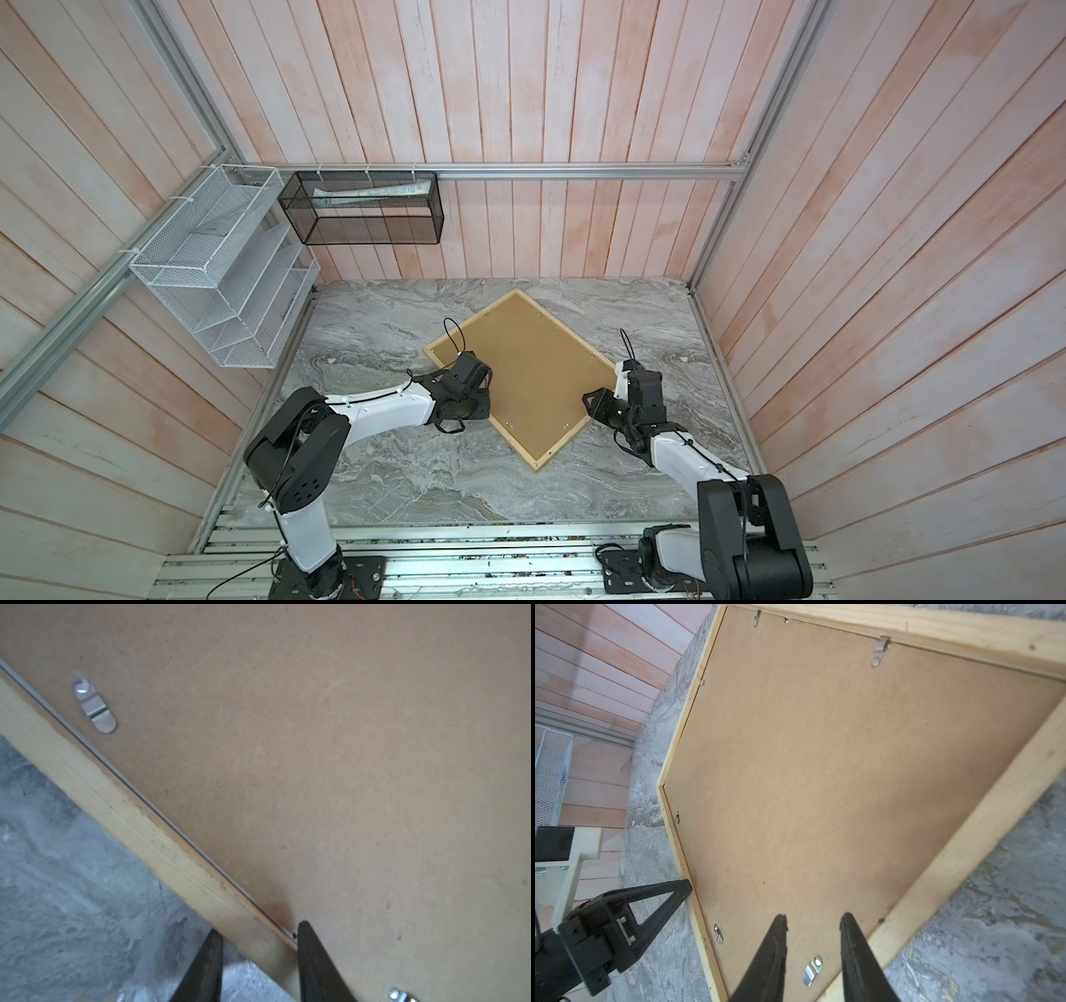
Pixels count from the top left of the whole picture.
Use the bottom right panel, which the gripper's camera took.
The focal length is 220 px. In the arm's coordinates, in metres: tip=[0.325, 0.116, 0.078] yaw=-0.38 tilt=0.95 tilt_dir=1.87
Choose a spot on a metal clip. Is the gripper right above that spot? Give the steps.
Metal clip: pixel (812, 971)
Spot straight below the gripper: (873, 902)
Offset right in the image: about -0.049 m
Offset up in the image: about -0.048 m
Image right, in the arm's axes = (cos(yaw), sin(yaw)) = (cos(-0.38), sin(-0.38)) = (0.929, -0.371)
Image up, in the arm's axes = (-sin(yaw), cos(yaw)) = (0.371, 0.929)
Move = offset right * image right + offset up * image up = -0.049 * (0.929, -0.371) + (-0.048) * (0.371, 0.929) = (-0.063, -0.026) m
Target = tip + move = (0.325, 0.116) + (-0.063, -0.026) = (0.262, 0.090) m
Length of the move = sqrt((-0.063)^2 + (-0.026)^2) = 0.068 m
Lined up (within 0.02 m)? 0.068 >= 0.02, so no
